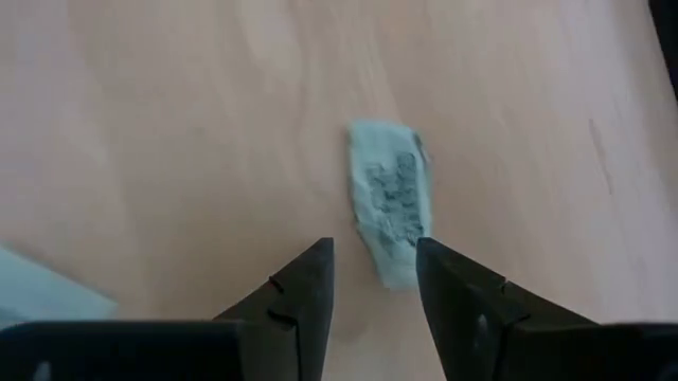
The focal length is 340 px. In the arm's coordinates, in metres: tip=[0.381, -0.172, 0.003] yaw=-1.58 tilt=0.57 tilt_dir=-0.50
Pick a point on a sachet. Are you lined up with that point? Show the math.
Sachet: pixel (391, 199)
Where the gripper would land: (365, 250)
Gap right in the image ≈ 0.009 m
Gap up in the image ≈ 0.017 m
Image right, in the arm's axes = (cos(yaw), sin(yaw)) = (cos(-1.58), sin(-1.58)) = (-0.009, -1.000)
Image up, in the arm's axes = (-sin(yaw), cos(yaw)) = (1.000, -0.009)
Move = gap right × image right + gap up × image up = 0.009 × (-0.009, -1.000) + 0.017 × (1.000, -0.009) = (0.017, -0.009) m
Goal = tip + move = (0.381, -0.172) + (0.017, -0.009) = (0.398, -0.181) m
Distance to move = √(0.017² + (-0.009)²) = 0.019 m
Lined up (within 0.02 m)? 0.019 < 0.02, so yes
